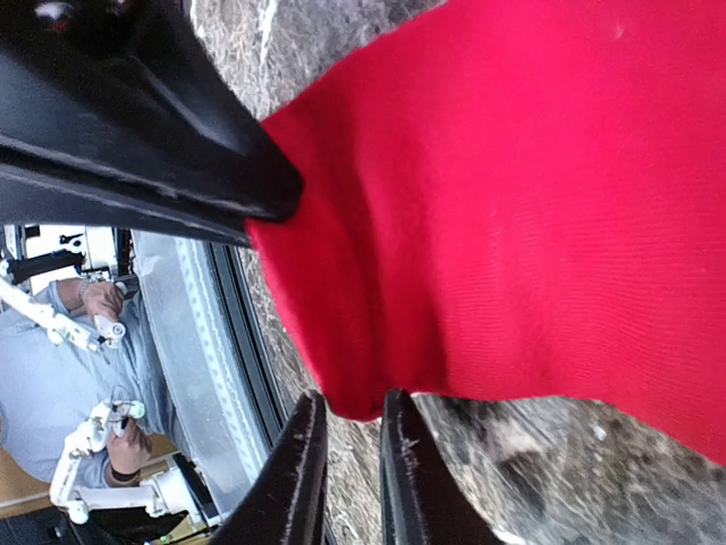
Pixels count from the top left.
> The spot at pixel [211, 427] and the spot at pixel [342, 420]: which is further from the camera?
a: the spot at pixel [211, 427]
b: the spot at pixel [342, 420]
a: the spot at pixel [211, 427]
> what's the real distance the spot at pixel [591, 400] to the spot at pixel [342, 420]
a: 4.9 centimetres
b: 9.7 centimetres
b: 9.7 centimetres
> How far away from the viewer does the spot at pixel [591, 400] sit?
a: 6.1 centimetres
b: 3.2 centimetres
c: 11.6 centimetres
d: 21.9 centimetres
a: 6.1 centimetres
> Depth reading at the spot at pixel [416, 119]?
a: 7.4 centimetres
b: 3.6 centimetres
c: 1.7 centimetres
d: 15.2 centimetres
a: 7.4 centimetres
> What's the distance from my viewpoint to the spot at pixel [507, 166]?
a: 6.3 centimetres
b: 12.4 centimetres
a: 6.3 centimetres
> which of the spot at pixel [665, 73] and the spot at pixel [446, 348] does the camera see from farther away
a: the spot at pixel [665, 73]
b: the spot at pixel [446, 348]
b: the spot at pixel [446, 348]
